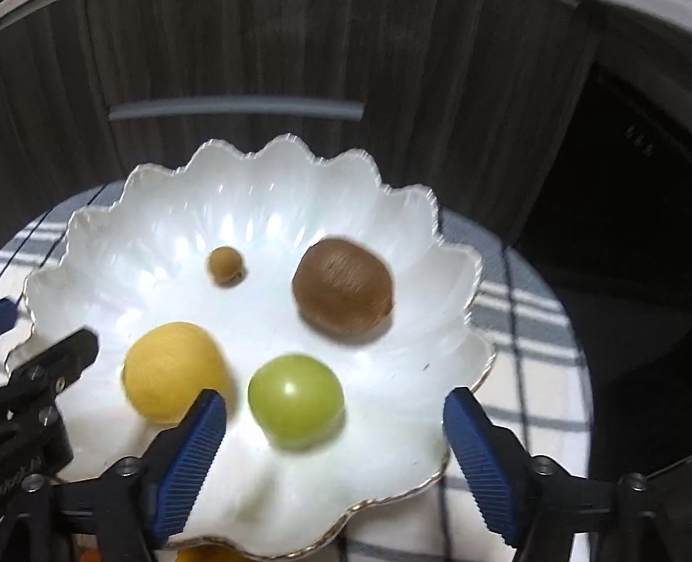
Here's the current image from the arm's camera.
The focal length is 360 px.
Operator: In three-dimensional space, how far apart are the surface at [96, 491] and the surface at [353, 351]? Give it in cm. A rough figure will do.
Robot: approx. 18 centimeters
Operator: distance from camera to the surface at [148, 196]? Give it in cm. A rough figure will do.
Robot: approx. 24 centimeters
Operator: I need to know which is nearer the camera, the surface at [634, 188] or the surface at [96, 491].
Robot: the surface at [96, 491]
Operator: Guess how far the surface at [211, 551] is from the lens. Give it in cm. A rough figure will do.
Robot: approx. 12 centimeters
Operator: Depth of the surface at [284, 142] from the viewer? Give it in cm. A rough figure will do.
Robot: approx. 27 centimeters
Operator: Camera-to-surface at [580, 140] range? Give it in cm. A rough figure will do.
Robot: approx. 51 centimeters
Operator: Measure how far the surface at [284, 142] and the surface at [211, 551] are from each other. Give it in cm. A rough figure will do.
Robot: approx. 28 centimeters
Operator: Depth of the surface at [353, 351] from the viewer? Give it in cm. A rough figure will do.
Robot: approx. 22 centimeters
